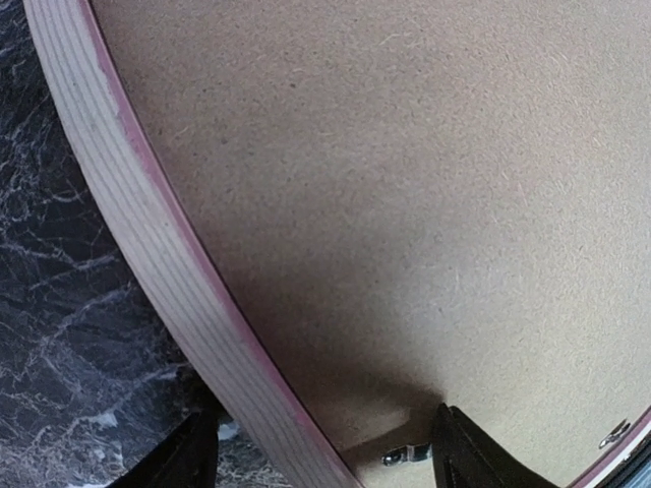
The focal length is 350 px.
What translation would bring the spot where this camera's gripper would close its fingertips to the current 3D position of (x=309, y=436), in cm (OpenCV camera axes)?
(-0.4, -0.5, -1.1)

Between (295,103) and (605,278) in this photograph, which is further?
(605,278)

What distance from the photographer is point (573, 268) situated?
93 millimetres

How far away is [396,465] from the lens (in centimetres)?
9.9

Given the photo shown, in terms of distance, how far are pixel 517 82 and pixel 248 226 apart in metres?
0.082

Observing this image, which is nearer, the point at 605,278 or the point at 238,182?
the point at 238,182

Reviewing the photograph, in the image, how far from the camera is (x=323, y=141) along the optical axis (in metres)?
0.075

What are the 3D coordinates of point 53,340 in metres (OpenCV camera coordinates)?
(-0.082, 0.029, 0.084)

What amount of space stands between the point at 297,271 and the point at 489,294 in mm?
55

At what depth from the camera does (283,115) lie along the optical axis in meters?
0.073

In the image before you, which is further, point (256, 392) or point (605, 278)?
point (605, 278)

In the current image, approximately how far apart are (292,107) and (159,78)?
3.2 cm

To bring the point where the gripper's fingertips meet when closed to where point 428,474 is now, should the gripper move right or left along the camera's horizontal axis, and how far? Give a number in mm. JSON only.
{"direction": "right", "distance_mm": 38}

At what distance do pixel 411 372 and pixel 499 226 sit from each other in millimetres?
47

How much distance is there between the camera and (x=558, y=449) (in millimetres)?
113

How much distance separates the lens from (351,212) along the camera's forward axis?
0.261 ft

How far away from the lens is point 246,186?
76mm

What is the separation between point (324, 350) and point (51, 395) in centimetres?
9.6

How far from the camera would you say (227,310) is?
0.244 feet

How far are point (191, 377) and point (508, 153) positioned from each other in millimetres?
109

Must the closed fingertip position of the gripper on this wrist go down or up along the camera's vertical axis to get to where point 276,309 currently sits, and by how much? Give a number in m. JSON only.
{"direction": "up", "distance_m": 0.039}

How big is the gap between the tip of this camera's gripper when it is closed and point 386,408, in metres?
0.019

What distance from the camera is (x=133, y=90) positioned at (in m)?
0.068

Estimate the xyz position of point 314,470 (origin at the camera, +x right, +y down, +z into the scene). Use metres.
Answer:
(0.000, 0.063, 0.083)

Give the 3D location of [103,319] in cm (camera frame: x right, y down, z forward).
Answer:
(-6.1, 2.1, 8.6)
